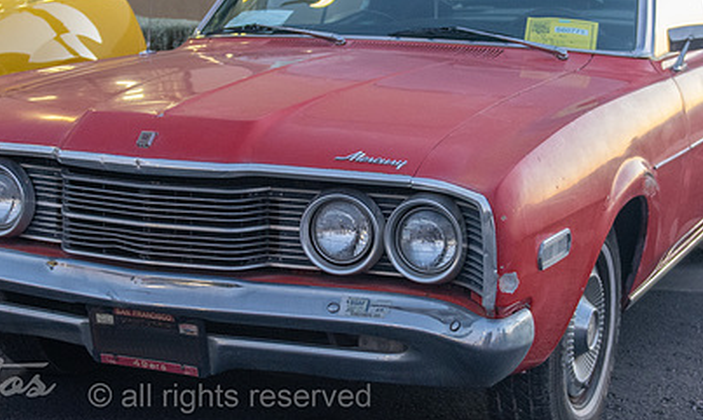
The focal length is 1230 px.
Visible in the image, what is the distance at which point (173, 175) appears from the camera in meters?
2.98

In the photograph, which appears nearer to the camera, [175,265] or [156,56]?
[175,265]

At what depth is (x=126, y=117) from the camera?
10.3 ft

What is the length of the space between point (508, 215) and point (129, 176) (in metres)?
0.96

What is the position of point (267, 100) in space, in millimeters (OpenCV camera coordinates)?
(-222, -292, 3255)

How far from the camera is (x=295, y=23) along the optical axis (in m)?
4.42

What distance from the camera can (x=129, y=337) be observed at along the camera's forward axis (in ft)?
10.1

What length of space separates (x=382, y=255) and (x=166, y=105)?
0.74m

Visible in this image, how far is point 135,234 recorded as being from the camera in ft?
10.1

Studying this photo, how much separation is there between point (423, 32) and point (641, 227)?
1.02 meters

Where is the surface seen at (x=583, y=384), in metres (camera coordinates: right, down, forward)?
(0.67, 0.50, 3.58)

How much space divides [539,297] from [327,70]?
1090 millimetres

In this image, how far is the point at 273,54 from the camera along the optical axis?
4030 millimetres

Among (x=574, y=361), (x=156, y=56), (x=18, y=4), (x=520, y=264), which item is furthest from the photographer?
(x=18, y=4)

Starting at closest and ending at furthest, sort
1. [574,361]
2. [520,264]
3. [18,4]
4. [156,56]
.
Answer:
[520,264], [574,361], [156,56], [18,4]

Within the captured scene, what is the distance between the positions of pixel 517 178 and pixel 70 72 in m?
1.78

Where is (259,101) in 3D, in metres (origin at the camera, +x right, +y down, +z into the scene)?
(-0.24, -0.29, 3.24)

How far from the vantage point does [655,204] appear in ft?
12.0

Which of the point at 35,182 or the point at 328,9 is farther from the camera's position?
the point at 328,9

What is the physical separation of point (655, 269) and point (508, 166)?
1367mm

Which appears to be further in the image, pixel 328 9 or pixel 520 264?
pixel 328 9

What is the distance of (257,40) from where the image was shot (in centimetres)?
434

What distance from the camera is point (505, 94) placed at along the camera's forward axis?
341 centimetres
